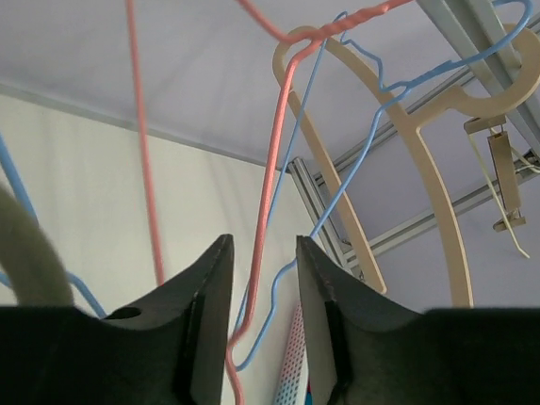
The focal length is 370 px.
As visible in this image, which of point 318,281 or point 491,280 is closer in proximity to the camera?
point 318,281

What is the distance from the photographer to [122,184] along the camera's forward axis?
0.607 meters

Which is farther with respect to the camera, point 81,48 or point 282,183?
point 282,183

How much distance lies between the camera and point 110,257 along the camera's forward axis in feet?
1.723

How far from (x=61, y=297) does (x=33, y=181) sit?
52.3 centimetres

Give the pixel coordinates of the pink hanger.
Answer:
[268, 186]

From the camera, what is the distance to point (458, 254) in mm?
314

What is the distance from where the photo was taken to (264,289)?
0.705 m

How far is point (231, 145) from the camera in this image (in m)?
0.868

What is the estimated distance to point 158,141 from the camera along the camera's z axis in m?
0.723

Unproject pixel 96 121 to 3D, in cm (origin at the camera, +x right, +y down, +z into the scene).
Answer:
(-30.5, -14.2, 64.1)

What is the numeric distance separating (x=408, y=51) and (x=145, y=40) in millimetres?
526

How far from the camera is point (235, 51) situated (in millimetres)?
632

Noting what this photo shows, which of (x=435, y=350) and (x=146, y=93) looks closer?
(x=435, y=350)

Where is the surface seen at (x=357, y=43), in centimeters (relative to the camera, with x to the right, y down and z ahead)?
(16.8, -30.5, 69.8)

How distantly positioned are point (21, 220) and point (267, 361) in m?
0.616

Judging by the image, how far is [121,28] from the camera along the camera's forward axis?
534 millimetres

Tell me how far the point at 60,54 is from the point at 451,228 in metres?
0.574
